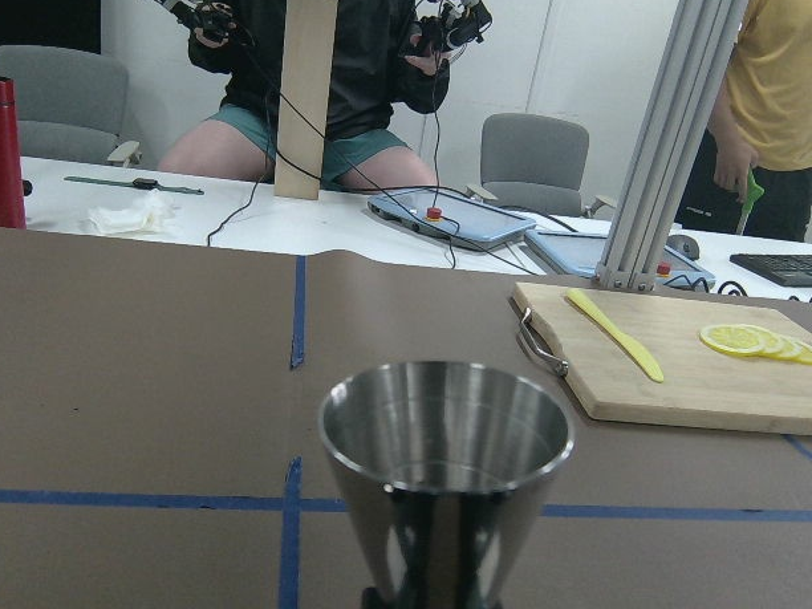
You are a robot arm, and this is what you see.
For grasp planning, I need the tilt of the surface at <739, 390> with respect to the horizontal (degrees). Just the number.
1

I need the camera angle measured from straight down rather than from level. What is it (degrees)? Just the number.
65

